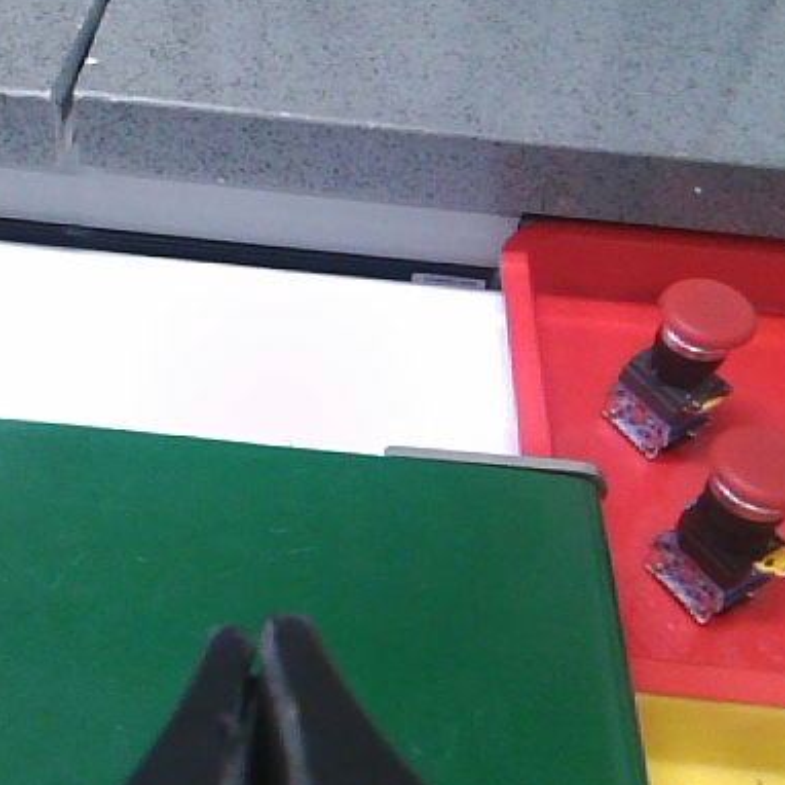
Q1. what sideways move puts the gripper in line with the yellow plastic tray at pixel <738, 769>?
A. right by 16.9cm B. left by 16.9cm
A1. A.

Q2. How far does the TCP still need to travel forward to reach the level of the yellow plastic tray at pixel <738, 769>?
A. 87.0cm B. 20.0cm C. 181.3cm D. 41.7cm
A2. B.

